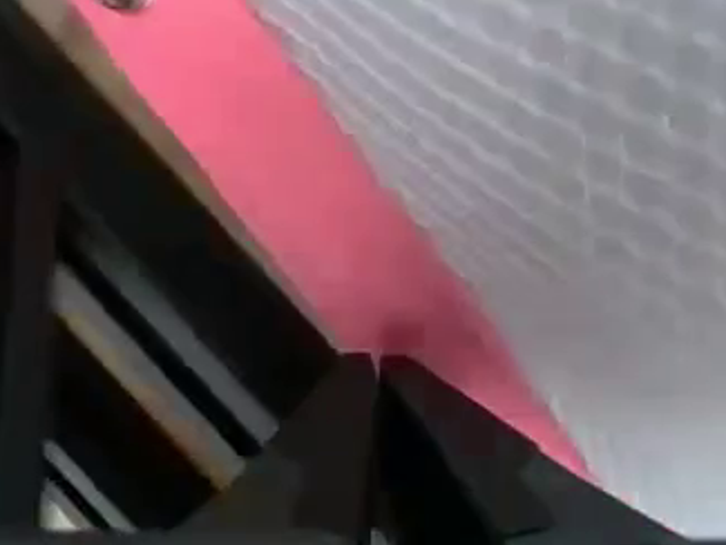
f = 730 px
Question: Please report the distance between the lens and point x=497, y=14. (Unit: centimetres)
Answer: 8.7 centimetres

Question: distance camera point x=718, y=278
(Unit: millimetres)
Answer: 93 millimetres

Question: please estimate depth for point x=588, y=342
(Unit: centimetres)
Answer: 10.4 centimetres

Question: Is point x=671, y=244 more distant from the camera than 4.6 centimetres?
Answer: yes

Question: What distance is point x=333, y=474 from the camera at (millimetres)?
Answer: 66 millimetres

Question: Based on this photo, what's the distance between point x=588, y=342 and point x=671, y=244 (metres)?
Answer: 0.018 metres

